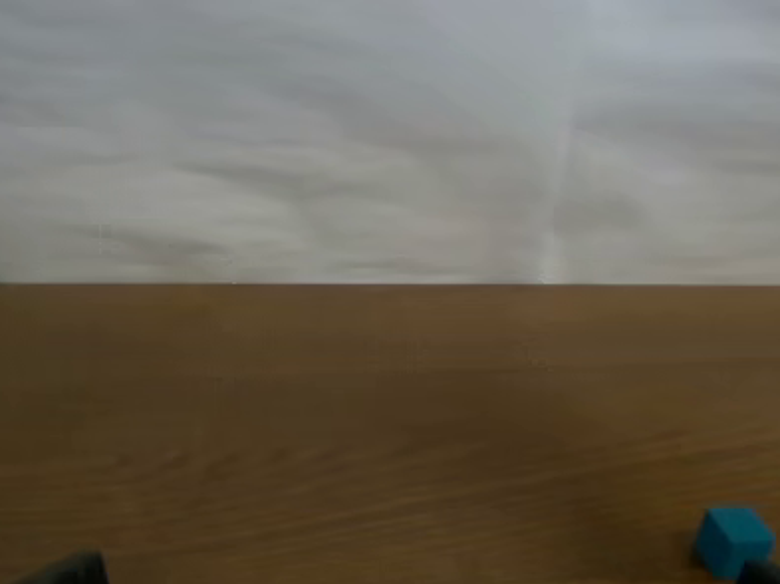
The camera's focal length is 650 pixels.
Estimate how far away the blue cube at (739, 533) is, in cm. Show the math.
Actual size ≈ 3.9 cm
Edges: (704, 565), (759, 516)
Size in pixels = sqrt((759 - 704)^2 + (565 - 516)^2) = 74 px
Distance from the camera = focal length * actual size / size in pixels = 650 * 3.9 / 74 = 34.3 cm
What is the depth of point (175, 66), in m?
0.528
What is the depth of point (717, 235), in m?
0.684
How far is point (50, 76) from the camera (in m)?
0.516
